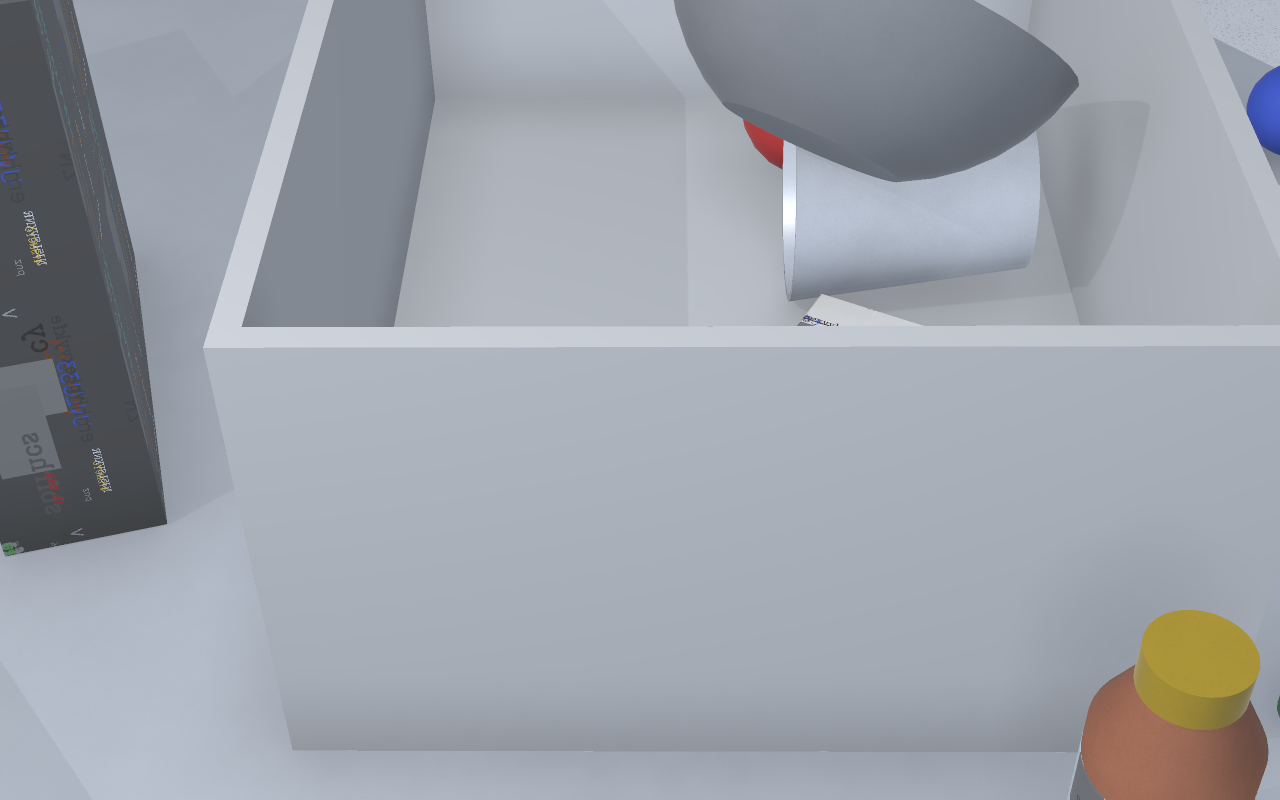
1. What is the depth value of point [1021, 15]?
84.6 centimeters
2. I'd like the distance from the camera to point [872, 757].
58.3 centimeters
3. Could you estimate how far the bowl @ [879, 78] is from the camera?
58.4 centimeters
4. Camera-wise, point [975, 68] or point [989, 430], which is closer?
point [989, 430]
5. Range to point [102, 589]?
64.3 centimeters
